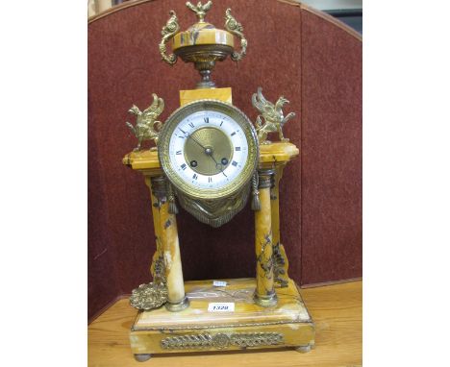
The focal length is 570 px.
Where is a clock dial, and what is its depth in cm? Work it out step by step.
Location: (208, 149)
Opposite edges: (166, 121), (250, 178)
Apparent size = √((250 − 166)² + (178 − 121)²) = 102 px
Real size ≈ 12.6 cm
Depth = focal length × real size / apparent size = 570 × 12.6 / 102 = 70.4 cm
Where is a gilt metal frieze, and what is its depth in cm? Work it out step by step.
Location: (221, 340)
Opposite edges: (161, 343), (283, 338)
Apparent size = √((283 − 161)² + (343 − 338)²) = 122 px
Real size ≈ 15.9 cm
Depth = focal length × real size / apparent size = 570 × 15.9 / 122 = 74.3 cm
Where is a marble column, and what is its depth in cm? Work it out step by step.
Location: (264, 243)
Opposite edges: (263, 169), (264, 306)
Apparent size = √((264 − 263)² + (306 − 169)²) = 137 px
Real size ≈ 18.3 cm
Depth = focal length × real size / apparent size = 570 × 18.3 / 137 = 76.1 cm
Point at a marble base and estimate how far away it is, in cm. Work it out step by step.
Location: (224, 325)
Opposite edges: (132, 329), (309, 315)
Apparent size = √((309 − 132)² + (329 − 315)²) = 178 px
Real size ≈ 23.1 cm
Depth = focal length × real size / apparent size = 570 × 23.1 / 178 = 74.0 cm
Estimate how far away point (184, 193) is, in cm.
71.8
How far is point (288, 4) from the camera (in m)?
0.835
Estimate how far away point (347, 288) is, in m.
0.909
